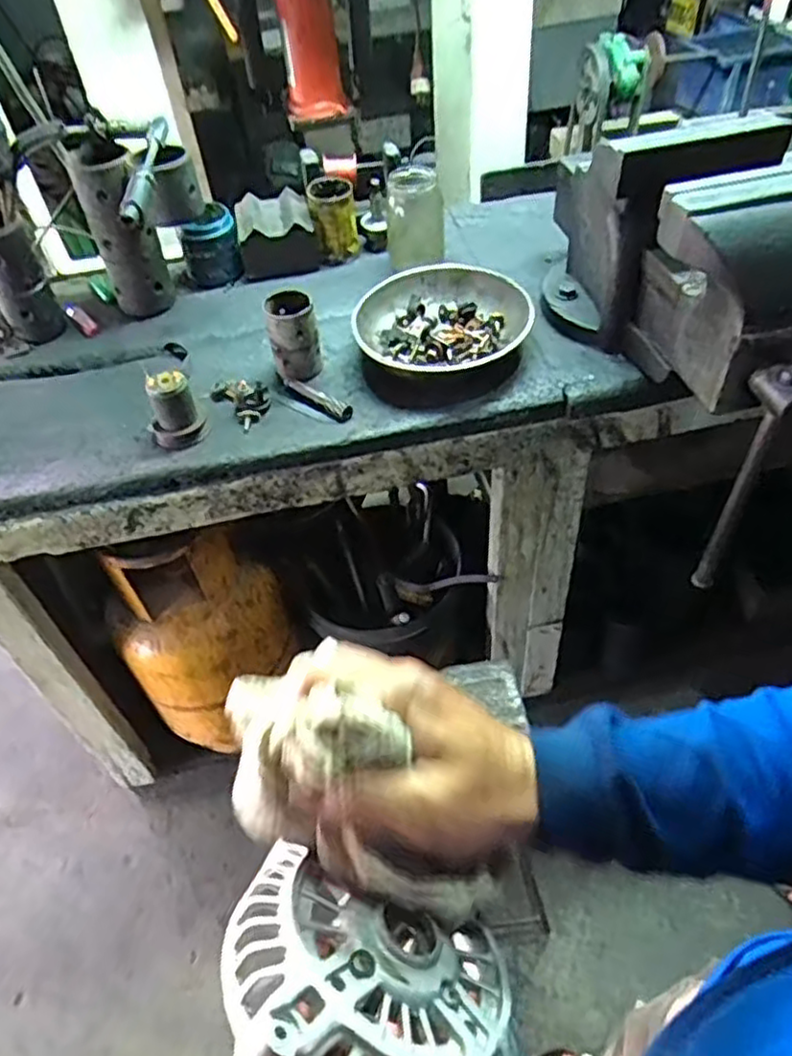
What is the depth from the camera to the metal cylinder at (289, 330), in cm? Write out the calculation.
Edges: (286, 289), (303, 382)
Actual size parallel to the image plane ≈ 13.1 cm
Size in pixels = √((303 − 286)² + (382 − 289)²) = 95 px
Focal length ≈ 700 px
Distance from the camera = focal length × actual size ÷ size in pixels = 700 × 13.1 ÷ 95 = 96.5 cm
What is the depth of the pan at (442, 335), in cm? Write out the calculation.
Edges: (351, 321), (535, 321)
Actual size parallel to the image plane ≈ 26.2 cm
Size in pixels = 535 − 351 = 184 px
Distance from the camera = focal length × actual size ÷ size in pixels = 700 × 26.2 ÷ 184 = 99.7 cm
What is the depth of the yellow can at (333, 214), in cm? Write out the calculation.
Edges: (324, 175), (337, 264)
Actual size parallel to the image plane ≈ 14.8 cm
Size in pixels = √((337 − 324)² + (264 − 175)²) = 90 px
Distance from the camera = focal length × actual size ÷ size in pixels = 700 × 14.8 ÷ 90 = 115.1 cm
